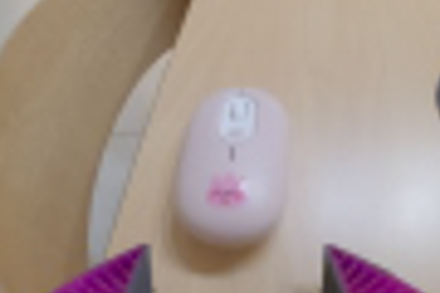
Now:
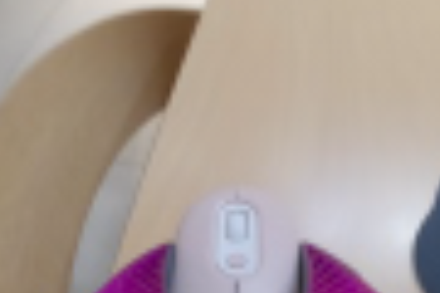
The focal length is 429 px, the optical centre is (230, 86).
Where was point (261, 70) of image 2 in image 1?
out of view
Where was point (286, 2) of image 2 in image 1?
out of view
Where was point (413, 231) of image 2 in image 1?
[434, 85]
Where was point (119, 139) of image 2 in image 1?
[139, 67]
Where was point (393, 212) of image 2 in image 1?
[412, 69]
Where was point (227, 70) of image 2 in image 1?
out of view
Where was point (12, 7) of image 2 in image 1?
out of view
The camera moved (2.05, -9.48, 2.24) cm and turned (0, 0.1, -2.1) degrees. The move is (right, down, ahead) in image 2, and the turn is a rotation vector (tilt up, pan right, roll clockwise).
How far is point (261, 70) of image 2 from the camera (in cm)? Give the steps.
Match in image 1: out of view, so can't triangulate
Depth ≈ 36.9 cm
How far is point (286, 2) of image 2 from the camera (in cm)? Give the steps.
Match in image 1: out of view, so can't triangulate
Depth ≈ 43.5 cm
